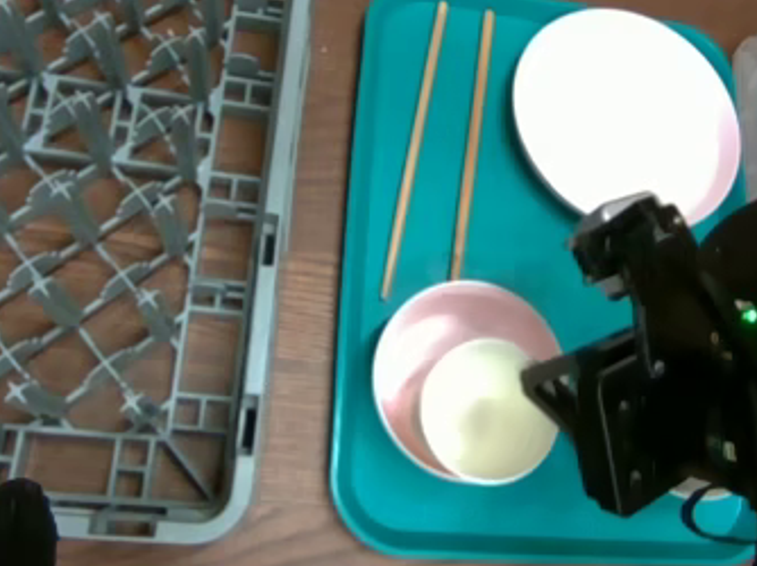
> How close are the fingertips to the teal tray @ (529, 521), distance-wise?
40.4 cm
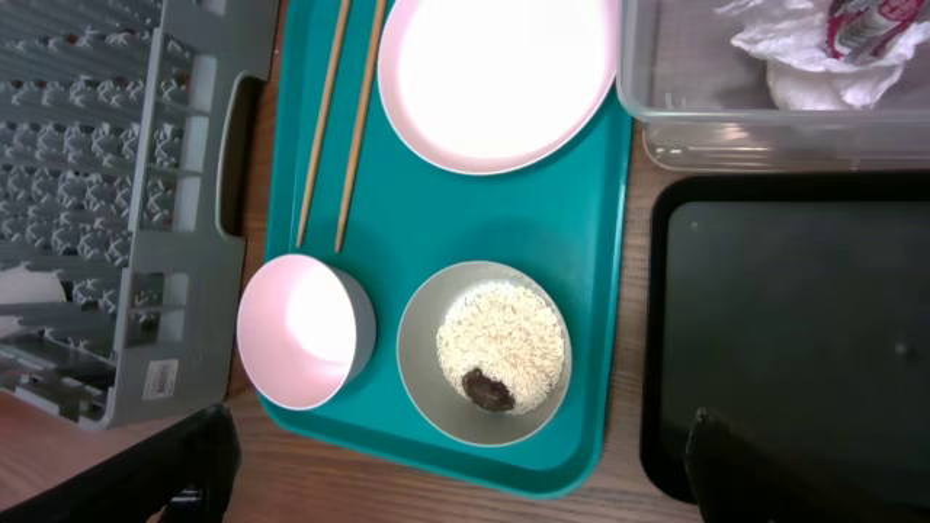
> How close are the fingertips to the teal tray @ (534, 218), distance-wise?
25.9 cm
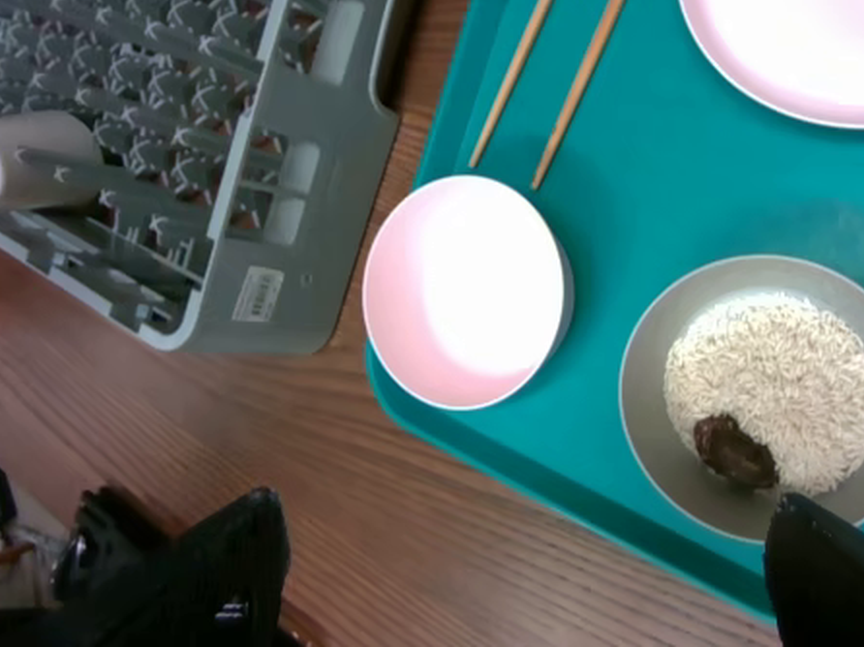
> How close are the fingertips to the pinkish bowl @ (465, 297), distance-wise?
27.2 cm
